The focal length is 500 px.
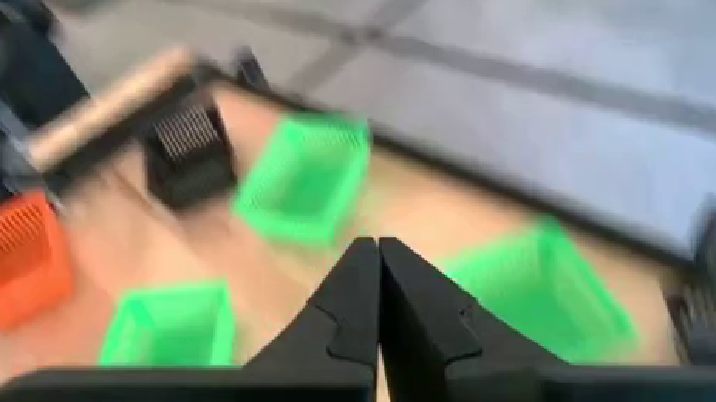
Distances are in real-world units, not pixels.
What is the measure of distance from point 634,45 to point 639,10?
0.996 feet

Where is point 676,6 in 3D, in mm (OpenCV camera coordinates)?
(1500, -916, 2358)

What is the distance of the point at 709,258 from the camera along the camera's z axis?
1.425 ft

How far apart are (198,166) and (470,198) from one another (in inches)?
13.77

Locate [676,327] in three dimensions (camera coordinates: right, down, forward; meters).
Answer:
(0.249, 0.098, 0.408)

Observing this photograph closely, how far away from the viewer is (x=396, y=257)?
0.092 m

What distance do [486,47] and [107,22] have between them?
2523mm

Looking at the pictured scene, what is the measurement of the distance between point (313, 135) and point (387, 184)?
0.123 meters

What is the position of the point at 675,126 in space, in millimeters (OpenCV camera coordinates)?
(1169, -279, 1878)

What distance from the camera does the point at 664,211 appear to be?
5.410 feet

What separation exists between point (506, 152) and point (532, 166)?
0.390 ft

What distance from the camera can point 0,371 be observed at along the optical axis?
0.514 metres

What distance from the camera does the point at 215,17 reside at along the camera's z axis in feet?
10.113

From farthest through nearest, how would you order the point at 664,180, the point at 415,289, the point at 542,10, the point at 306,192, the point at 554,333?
the point at 542,10 → the point at 664,180 → the point at 306,192 → the point at 554,333 → the point at 415,289

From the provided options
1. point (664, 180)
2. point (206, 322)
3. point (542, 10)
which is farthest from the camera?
point (542, 10)

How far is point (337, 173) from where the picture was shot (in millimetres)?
605

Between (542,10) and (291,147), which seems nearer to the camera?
(291,147)

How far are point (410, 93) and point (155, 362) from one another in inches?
77.33

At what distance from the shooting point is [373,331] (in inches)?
2.58

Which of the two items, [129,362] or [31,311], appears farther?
[31,311]

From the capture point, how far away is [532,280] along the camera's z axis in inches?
18.41

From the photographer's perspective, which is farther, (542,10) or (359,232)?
(542,10)

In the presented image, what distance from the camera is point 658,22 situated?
2.308 meters
